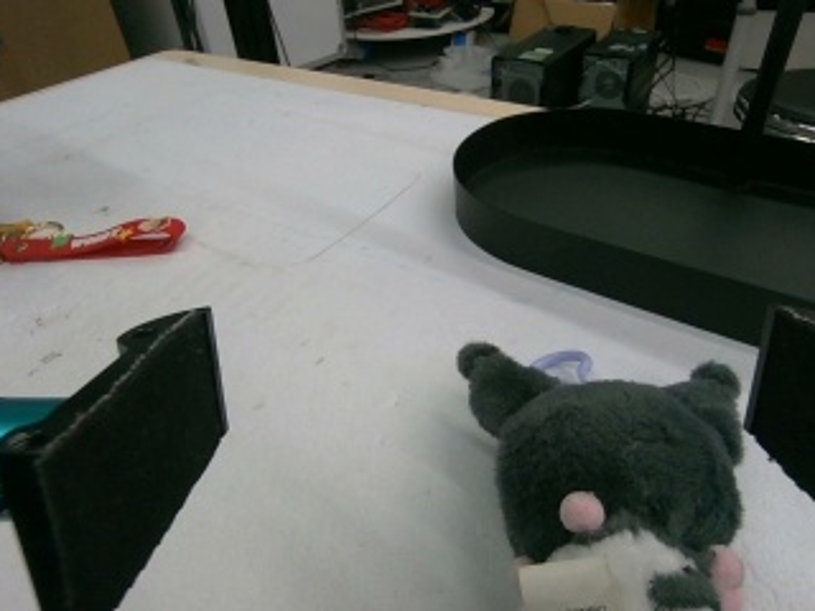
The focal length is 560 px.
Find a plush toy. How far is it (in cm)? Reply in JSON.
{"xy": [617, 451], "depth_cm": 13.5}
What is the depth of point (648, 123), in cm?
35.3
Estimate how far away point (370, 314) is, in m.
0.264
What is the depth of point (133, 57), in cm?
179.6
